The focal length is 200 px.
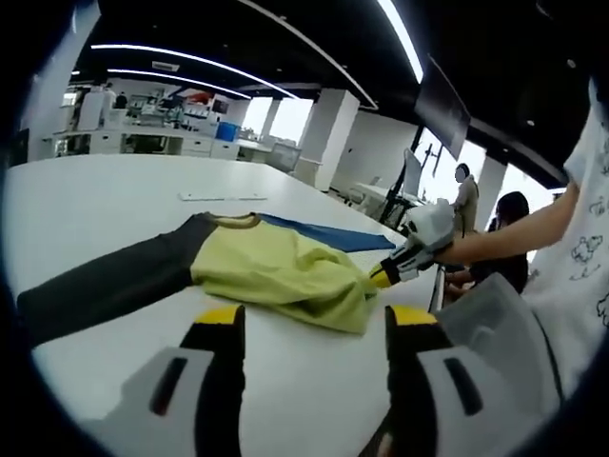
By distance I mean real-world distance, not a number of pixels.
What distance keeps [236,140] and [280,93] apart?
399.0 centimetres

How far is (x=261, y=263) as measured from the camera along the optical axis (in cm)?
32.1

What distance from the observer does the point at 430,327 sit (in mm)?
78

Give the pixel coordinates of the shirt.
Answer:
(276, 272)

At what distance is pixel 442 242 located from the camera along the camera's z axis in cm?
27.9

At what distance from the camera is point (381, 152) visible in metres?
4.91

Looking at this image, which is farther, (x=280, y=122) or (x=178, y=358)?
(x=280, y=122)

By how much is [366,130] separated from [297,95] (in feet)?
8.12

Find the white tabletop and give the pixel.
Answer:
(115, 201)

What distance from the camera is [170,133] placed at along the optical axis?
1.80 meters

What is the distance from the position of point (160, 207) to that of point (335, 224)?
52.0cm

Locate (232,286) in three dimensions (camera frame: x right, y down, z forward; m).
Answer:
(-0.106, 0.084, 0.238)

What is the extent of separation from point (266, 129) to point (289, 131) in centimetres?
86.9

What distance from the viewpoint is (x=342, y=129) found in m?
4.55

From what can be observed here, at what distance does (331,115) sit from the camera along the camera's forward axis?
4.31m

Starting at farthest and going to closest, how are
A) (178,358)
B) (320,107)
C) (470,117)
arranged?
(320,107) → (470,117) → (178,358)

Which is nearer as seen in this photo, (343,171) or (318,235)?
(318,235)

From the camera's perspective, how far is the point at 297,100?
543.4 centimetres

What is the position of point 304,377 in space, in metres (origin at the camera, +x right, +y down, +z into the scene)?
(-0.009, 0.165, 0.166)
